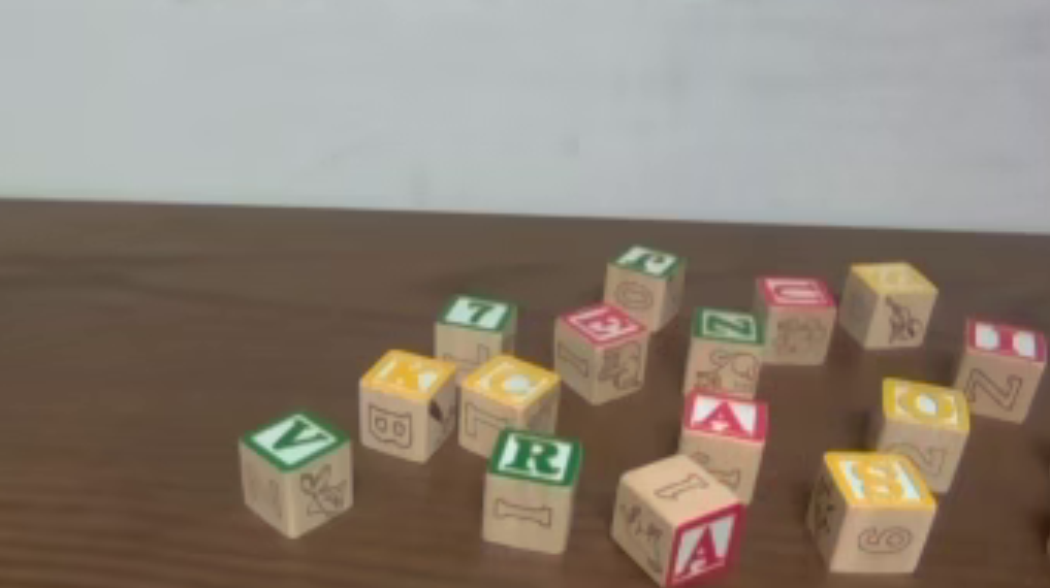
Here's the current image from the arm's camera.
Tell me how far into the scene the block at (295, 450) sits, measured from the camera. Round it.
14 in
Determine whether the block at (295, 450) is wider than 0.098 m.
No
